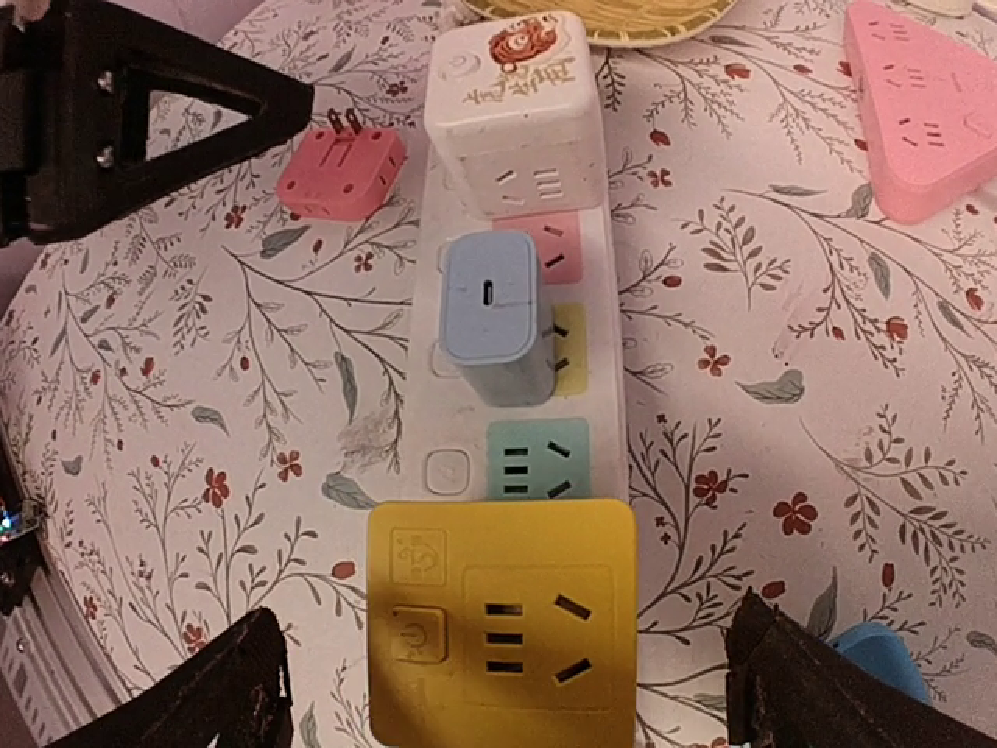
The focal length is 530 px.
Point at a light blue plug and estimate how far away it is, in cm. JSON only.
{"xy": [496, 320], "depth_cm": 14.4}
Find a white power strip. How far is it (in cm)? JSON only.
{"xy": [447, 421], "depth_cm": 18.3}
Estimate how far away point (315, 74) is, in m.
0.321
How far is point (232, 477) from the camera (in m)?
0.229
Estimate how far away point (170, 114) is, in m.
0.362
